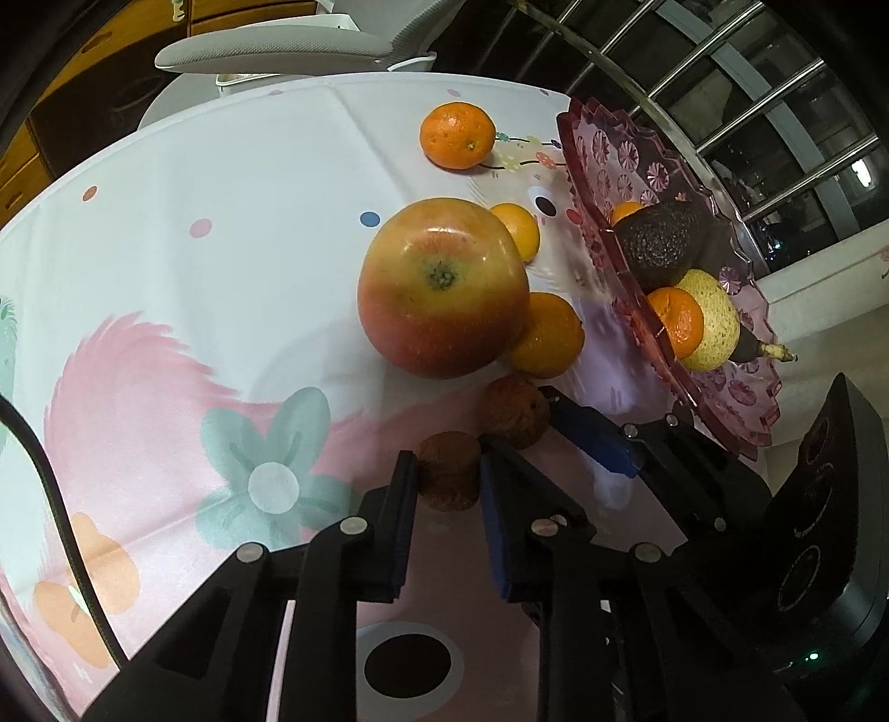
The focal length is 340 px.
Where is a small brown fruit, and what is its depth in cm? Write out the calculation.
Location: (449, 457)
Endpoints: (448, 431), (448, 511)
Span in pixels = 511 - 431 = 80 px
True span ~ 3.2 cm
Depth = focal length * true span / span in pixels = 340 * 3.2 / 80 = 13.6 cm
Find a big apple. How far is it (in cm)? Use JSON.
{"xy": [443, 284], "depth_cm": 10.8}
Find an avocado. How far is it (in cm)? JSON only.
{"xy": [662, 239], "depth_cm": 16.2}
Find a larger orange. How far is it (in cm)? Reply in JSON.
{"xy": [458, 134], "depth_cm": 15.9}
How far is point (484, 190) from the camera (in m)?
0.196
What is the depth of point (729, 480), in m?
0.106
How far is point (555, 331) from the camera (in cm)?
14.1
